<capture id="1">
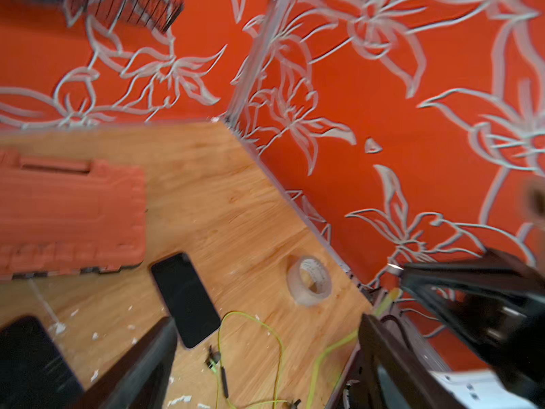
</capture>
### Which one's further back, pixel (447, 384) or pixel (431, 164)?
pixel (431, 164)

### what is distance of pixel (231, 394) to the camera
approximately 35.6 centimeters

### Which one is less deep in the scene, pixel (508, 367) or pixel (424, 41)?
pixel (508, 367)

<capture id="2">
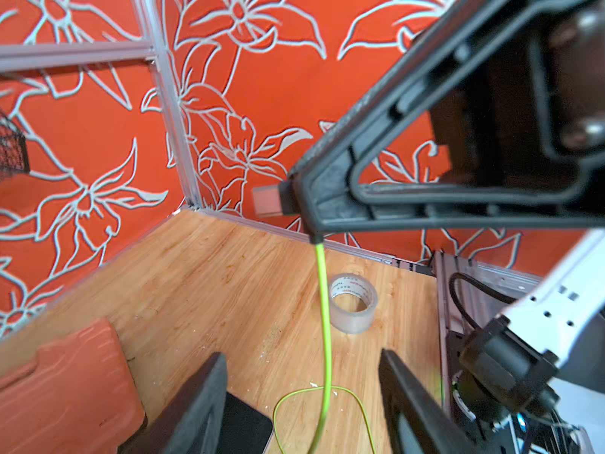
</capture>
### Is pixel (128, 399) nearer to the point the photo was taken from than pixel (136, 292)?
yes

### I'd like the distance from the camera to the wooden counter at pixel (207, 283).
approximately 54.2 centimeters

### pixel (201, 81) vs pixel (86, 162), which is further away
pixel (201, 81)

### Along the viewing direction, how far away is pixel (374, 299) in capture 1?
approximately 67.1 centimeters

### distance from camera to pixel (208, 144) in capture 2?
approximately 71.6 centimeters

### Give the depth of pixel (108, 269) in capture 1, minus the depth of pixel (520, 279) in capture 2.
-24.8 centimeters

